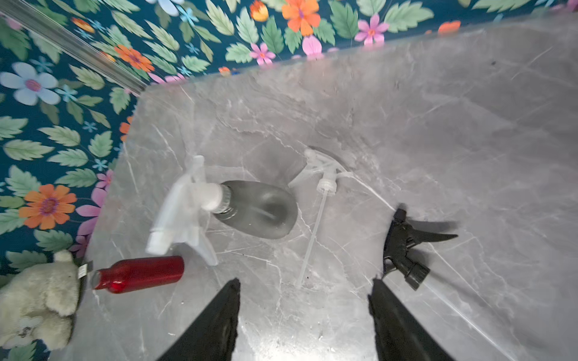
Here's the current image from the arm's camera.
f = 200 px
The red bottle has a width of 0.05 m.
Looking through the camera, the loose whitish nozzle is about 0.33 m away.
